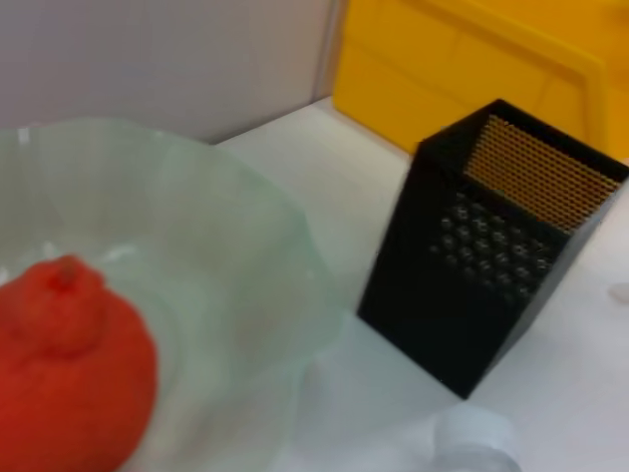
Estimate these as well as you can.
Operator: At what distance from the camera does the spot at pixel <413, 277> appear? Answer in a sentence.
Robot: The depth of the spot at pixel <413, 277> is 11.1 inches.
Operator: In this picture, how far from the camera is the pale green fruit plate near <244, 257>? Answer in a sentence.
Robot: From the viewpoint of this photo, the pale green fruit plate near <244, 257> is 11.9 inches away.
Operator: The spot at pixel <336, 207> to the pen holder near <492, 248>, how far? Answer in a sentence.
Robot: The distance of the spot at pixel <336, 207> from the pen holder near <492, 248> is about 6.1 inches.
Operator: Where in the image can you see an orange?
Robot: <64, 368>
